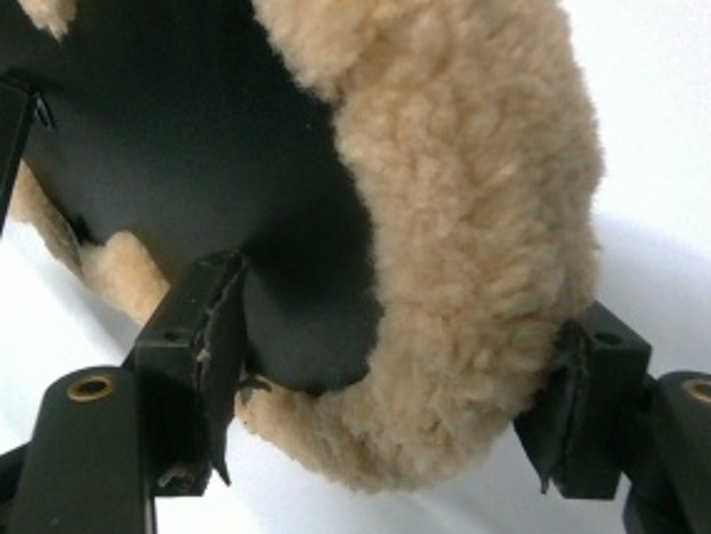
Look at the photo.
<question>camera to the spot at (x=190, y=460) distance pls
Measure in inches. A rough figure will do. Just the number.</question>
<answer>3</answer>
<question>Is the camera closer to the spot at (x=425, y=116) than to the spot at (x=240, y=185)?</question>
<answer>Yes.</answer>
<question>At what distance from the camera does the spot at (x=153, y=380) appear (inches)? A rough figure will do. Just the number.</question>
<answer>3</answer>
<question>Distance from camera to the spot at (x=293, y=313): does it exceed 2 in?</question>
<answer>Yes.</answer>
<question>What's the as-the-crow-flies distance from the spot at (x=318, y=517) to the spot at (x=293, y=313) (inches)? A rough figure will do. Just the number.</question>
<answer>3</answer>
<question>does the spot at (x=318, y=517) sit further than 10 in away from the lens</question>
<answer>No.</answer>
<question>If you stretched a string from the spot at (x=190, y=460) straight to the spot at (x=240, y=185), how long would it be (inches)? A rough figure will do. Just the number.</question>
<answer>2</answer>
